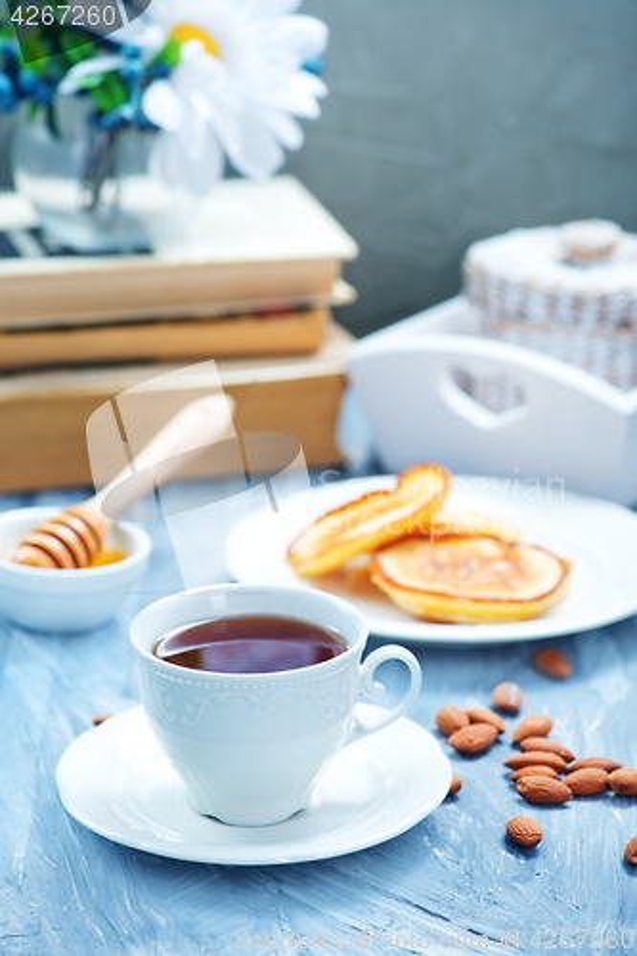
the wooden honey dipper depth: 0.749 m
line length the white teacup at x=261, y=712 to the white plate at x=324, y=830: 0.053 m
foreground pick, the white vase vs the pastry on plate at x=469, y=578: the pastry on plate
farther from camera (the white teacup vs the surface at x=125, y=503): the surface at x=125, y=503
